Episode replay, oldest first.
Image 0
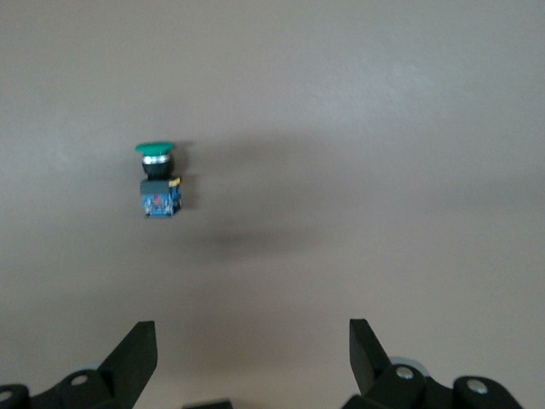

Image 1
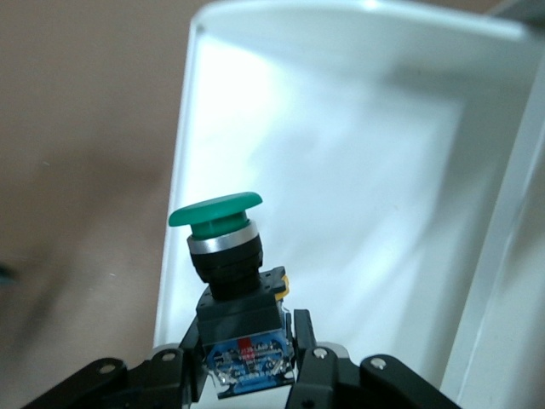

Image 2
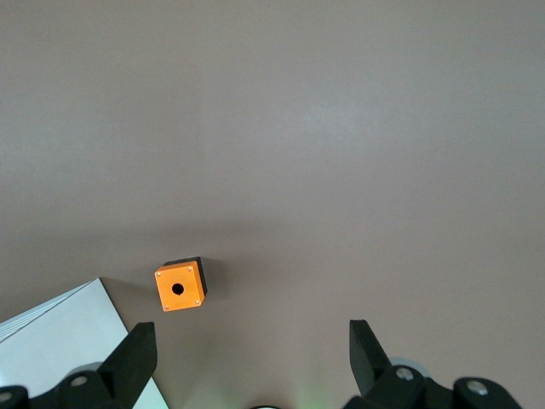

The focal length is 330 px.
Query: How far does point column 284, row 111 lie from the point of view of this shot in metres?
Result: 0.618 m
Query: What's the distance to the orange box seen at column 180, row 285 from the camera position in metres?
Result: 0.611 m
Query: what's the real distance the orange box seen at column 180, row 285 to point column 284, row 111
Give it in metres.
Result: 0.377 m
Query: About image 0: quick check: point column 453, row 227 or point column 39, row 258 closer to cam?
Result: point column 453, row 227
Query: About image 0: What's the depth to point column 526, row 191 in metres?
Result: 0.343 m
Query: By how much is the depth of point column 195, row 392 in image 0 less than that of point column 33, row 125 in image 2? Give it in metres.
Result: 0.177 m
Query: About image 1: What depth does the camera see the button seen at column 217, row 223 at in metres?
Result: 0.130 m
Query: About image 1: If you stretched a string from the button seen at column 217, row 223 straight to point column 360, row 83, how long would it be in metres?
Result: 0.153 m
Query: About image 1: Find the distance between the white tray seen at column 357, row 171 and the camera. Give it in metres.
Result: 0.233 m
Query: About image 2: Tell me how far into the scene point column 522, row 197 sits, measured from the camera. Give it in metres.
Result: 0.636 m
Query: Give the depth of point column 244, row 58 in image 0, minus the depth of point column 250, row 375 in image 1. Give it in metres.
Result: 0.203 m
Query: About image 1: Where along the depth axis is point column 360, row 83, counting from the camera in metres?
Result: 0.223 m
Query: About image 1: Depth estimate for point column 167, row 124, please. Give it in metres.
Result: 0.269 m
